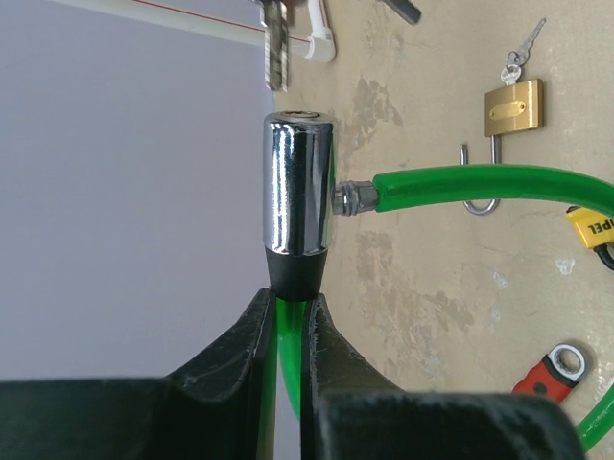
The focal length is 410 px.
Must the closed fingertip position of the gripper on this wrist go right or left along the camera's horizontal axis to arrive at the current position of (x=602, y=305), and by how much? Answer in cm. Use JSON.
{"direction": "right", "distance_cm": 26.1}

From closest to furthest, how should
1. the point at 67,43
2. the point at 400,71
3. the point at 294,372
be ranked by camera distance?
1. the point at 294,372
2. the point at 400,71
3. the point at 67,43

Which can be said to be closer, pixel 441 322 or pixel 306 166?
pixel 306 166

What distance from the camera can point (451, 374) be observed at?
48.7 cm

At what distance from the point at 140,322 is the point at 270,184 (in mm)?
667

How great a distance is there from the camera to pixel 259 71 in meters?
0.86

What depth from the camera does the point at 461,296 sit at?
469 millimetres

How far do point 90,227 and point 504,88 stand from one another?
0.63m

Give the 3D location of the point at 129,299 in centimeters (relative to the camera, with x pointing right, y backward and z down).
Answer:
(-29.8, -69.5, 11.7)

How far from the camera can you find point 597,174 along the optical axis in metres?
0.35

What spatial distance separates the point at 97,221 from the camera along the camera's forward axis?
68.1 cm

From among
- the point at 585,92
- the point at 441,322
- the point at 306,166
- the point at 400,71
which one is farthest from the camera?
the point at 400,71

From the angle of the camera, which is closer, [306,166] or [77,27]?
[306,166]

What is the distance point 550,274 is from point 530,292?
0.093 feet

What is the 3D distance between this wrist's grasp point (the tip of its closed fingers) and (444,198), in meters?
0.06

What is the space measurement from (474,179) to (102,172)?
688 millimetres

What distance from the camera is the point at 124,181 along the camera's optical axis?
708 mm

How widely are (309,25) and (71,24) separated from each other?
1.293ft

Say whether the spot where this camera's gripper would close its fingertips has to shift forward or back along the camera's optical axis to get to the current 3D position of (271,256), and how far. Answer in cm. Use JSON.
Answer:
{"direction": "back", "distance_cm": 2.3}

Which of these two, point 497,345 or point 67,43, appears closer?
point 497,345

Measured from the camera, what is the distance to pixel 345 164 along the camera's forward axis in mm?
642

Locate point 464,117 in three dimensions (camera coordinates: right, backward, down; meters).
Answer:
(0.177, -0.456, -0.126)

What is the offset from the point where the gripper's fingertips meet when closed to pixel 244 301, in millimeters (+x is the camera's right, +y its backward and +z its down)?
(-116, -650, 112)

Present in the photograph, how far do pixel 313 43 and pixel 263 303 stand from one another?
586mm

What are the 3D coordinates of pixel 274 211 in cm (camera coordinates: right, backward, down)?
(-0.9, -11.8, -0.5)

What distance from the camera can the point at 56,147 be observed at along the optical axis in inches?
25.97

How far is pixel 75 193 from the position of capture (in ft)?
2.19
